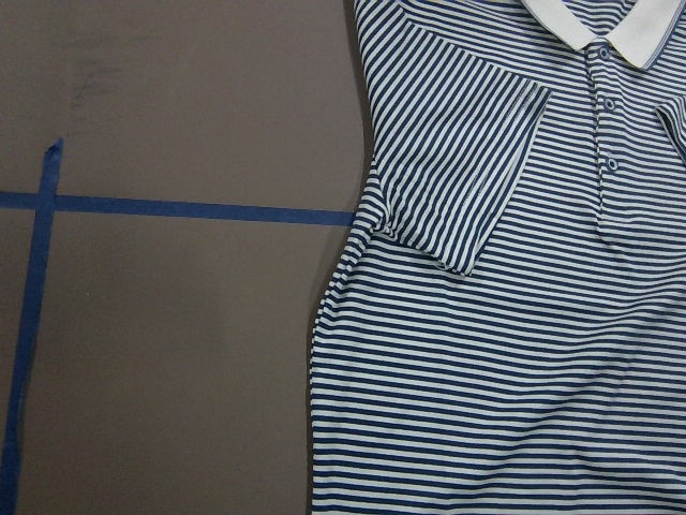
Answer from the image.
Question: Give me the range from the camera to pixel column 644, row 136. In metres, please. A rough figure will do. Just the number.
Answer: 0.40

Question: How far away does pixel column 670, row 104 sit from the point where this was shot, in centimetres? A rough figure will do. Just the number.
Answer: 41

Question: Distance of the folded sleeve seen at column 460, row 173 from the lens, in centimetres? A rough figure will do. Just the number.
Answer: 36

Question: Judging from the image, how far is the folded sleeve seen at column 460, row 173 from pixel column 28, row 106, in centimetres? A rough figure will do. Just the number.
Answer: 29

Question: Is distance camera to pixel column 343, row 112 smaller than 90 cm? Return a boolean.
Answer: true

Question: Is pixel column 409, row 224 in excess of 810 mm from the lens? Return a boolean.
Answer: false

